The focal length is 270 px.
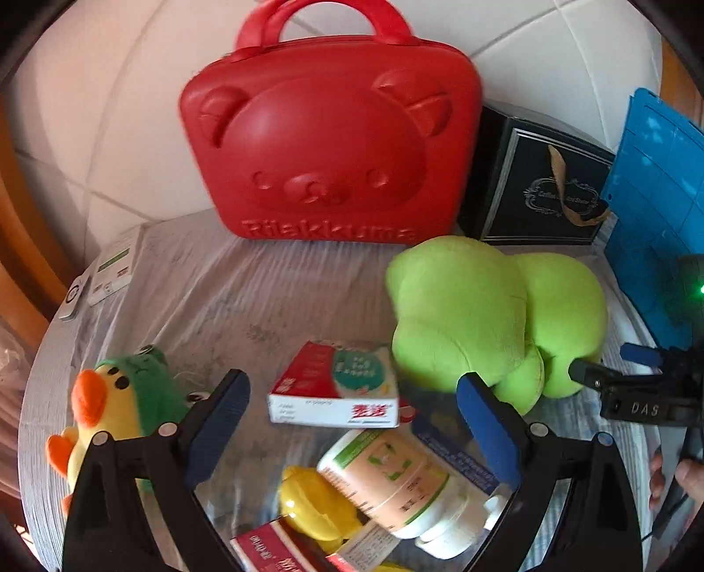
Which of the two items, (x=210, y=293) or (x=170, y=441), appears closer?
(x=170, y=441)

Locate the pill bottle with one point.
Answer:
(391, 484)

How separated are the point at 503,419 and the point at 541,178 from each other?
1.067 feet

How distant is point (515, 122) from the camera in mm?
206

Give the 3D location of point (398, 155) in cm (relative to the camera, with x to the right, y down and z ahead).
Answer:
(4.4, -13.0, 22.1)

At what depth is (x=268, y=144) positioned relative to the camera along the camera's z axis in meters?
0.222

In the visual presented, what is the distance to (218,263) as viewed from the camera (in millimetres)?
295

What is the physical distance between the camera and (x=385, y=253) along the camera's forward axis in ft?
0.972

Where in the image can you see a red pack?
[272,549]

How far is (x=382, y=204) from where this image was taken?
27.1 centimetres

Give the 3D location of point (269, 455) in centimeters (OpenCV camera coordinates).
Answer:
(-5.9, 11.5, 16.6)

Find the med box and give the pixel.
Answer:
(337,390)

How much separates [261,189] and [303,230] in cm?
6.8

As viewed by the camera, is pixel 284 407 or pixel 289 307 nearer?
pixel 284 407

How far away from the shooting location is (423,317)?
0.161m

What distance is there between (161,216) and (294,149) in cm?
36.5

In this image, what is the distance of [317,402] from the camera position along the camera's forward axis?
0.380 feet

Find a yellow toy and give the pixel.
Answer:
(316,502)

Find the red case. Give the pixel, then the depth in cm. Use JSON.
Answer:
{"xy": [330, 146], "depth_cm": 21.9}

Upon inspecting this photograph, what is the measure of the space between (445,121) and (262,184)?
19.6cm

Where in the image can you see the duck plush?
(110, 404)

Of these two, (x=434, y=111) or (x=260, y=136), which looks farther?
(x=260, y=136)

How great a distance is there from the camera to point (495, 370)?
0.140m
